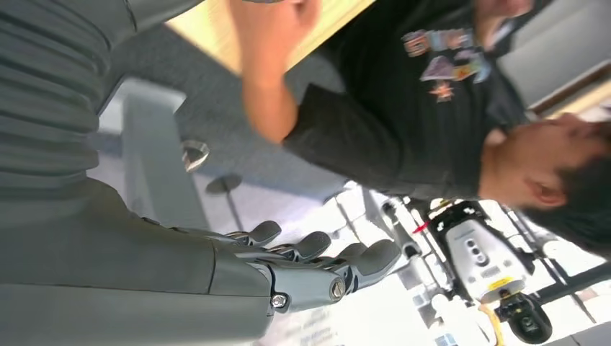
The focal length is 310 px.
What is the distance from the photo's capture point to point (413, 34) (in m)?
0.617

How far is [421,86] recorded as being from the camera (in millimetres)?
605

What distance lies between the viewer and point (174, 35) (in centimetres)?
114.9

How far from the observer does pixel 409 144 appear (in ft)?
1.944
